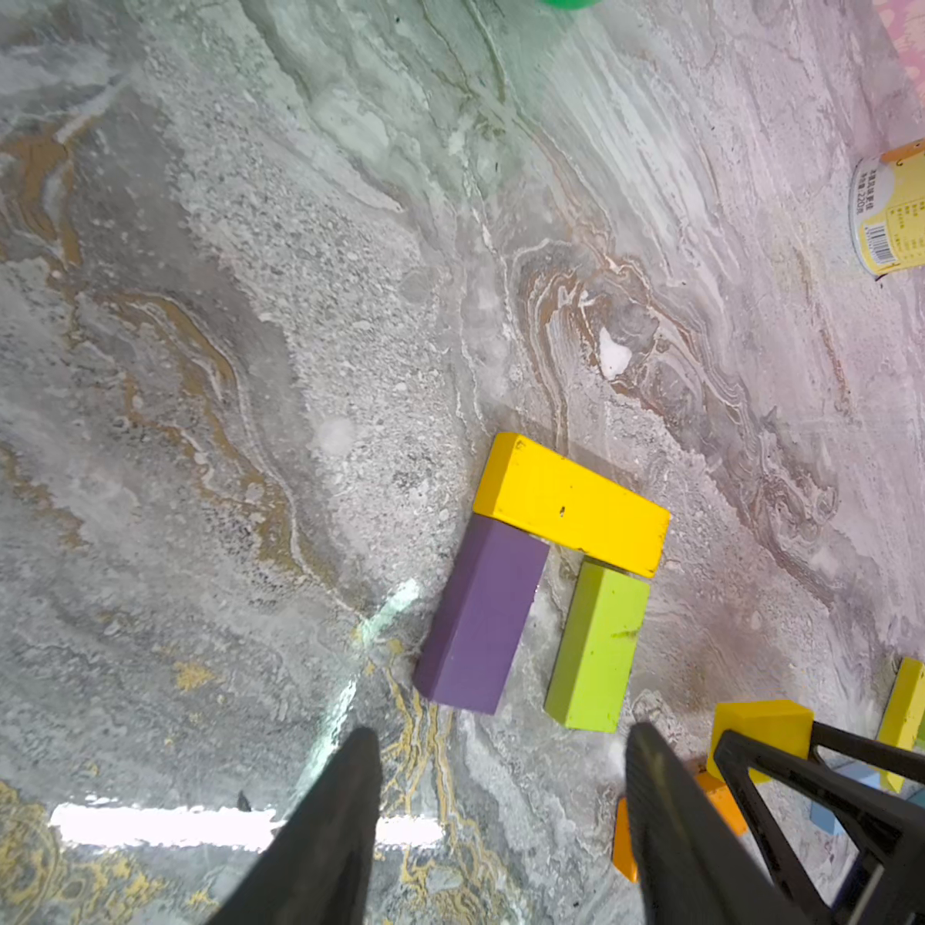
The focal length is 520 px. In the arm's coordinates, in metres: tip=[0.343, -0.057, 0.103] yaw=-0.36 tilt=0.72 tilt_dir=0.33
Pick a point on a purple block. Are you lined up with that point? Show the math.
Purple block: pixel (487, 599)
Going straight down, the gripper lands at: (350, 612)
Offset right in the picture ≈ 0.043 m
Offset up in the picture ≈ 0.000 m
Picture right, in the arm's axes = (cos(yaw), sin(yaw)) = (cos(-0.36), sin(-0.36)) = (0.936, -0.352)
Picture up, in the arm's axes = (-sin(yaw), cos(yaw)) = (0.352, 0.936)
Move = offset right × picture right + offset up × picture up = 0.043 × (0.936, -0.352) + 0.000 × (0.352, 0.936) = (0.040, -0.015) m
New position = tip + move = (0.343, -0.057) + (0.040, -0.015) = (0.383, -0.072) m
Length of the move = √(0.040² + (-0.015)²) = 0.043 m
Lined up (within 0.02 m)? 0.043 ≥ 0.02, so no
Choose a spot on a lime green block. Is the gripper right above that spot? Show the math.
Lime green block: pixel (610, 599)
Going straight down, the gripper lands at: (350, 612)
Offset right in the picture ≈ 0.102 m
Offset up in the picture ≈ -0.010 m (measured parallel to the ground, though from here the point appears above the landing spot)
Picture right, in the arm's axes = (cos(yaw), sin(yaw)) = (cos(-0.36), sin(-0.36)) = (0.936, -0.352)
Picture up, in the arm's axes = (-sin(yaw), cos(yaw)) = (0.352, 0.936)
Move = offset right × picture right + offset up × picture up = 0.102 × (0.936, -0.352) + (-0.010) × (0.352, 0.936) = (0.092, -0.045) m
New position = tip + move = (0.343, -0.057) + (0.092, -0.045) = (0.435, -0.102) m
Length of the move = √(0.092² + (-0.045)²) = 0.102 m
Lined up (within 0.02 m)? 0.102 ≥ 0.02, so no
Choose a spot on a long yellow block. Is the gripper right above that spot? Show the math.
Long yellow block: pixel (548, 496)
Going straight down, the gripper lands at: (350, 612)
Offset right in the picture ≈ 0.069 m
Offset up in the picture ≈ 0.032 m
Picture right, in the arm's axes = (cos(yaw), sin(yaw)) = (cos(-0.36), sin(-0.36)) = (0.936, -0.352)
Picture up, in the arm's axes = (-sin(yaw), cos(yaw)) = (0.352, 0.936)
Move = offset right × picture right + offset up × picture up = 0.069 × (0.936, -0.352) + 0.032 × (0.352, 0.936) = (0.076, 0.006) m
New position = tip + move = (0.343, -0.057) + (0.076, 0.006) = (0.419, -0.051) m
Length of the move = √(0.076² + 0.006²) = 0.076 m
Lined up (within 0.02 m)? 0.076 ≥ 0.02, so no
